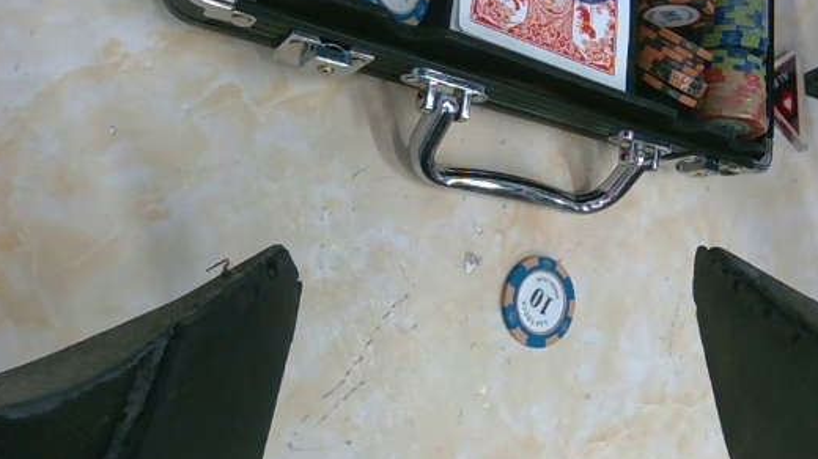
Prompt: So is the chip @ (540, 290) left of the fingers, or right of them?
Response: right

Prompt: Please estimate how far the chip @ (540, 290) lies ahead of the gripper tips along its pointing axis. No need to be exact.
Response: about 7 cm

